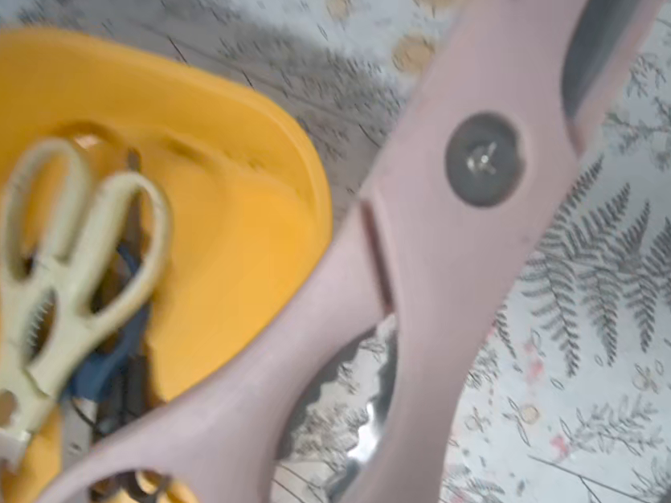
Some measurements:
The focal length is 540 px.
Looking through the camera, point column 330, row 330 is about 80 mm away.
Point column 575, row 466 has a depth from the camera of 234 mm.
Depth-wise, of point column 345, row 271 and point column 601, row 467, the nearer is point column 345, row 271.
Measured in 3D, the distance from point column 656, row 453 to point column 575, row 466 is 39 mm.
